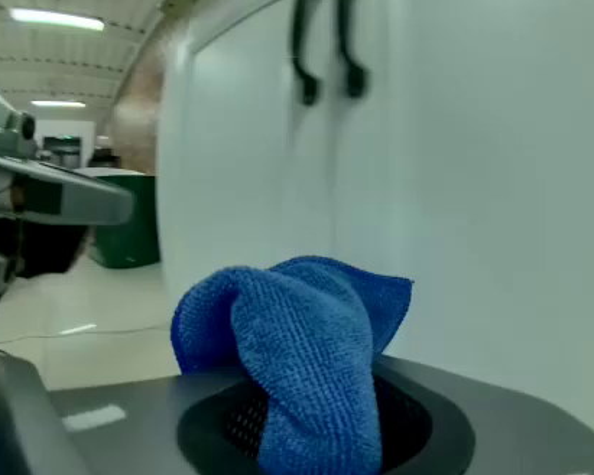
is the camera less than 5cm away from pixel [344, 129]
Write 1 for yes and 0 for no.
0
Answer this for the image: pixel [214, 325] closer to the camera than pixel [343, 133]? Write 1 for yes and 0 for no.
1
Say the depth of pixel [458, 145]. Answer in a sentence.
The range from the camera to pixel [458, 145] is 8.7cm.
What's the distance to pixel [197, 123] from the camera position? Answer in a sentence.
The distance between the camera and pixel [197, 123] comes out to 24.9cm.
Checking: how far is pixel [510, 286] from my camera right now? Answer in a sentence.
The range from the camera to pixel [510, 286] is 7.6cm.
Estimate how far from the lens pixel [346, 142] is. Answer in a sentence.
In this image, the depth of pixel [346, 142] is roughly 12.6cm.
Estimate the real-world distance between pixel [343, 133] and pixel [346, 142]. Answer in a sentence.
Pixel [346, 142] lies at a distance from pixel [343, 133] of about 0.6cm.
